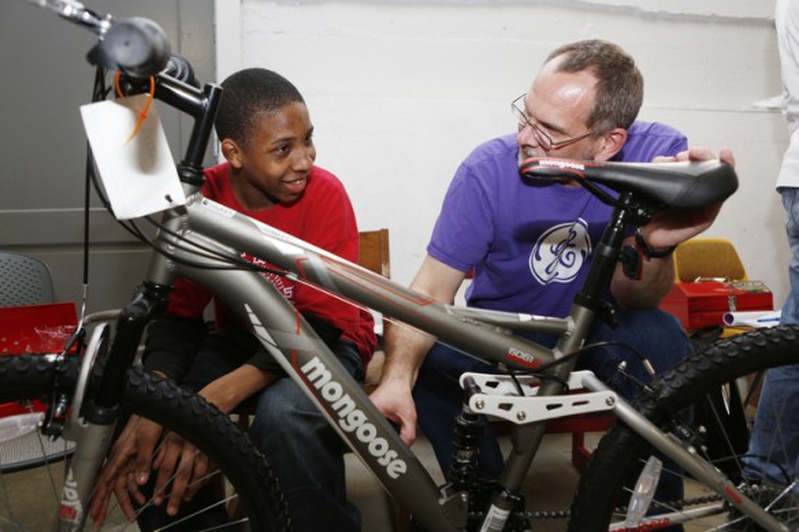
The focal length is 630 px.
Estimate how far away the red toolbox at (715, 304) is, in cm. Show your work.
Edges: (661, 307), (773, 298)
Real size ≈ 37.9 cm
Size in pixels = sqrt((773 - 661)^2 + (307 - 298)^2) = 112 px
Depth = focal length * real size / size in pixels = 630 * 37.9 / 112 = 213.2 cm
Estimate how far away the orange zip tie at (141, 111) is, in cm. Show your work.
Edges: (116, 71), (127, 142)
Real size ≈ 9.0 cm
Size in pixels = sqrt((127 - 116)^2 + (142 - 71)^2) = 72 px
Depth = focal length * real size / size in pixels = 630 * 9.0 / 72 = 78.8 cm
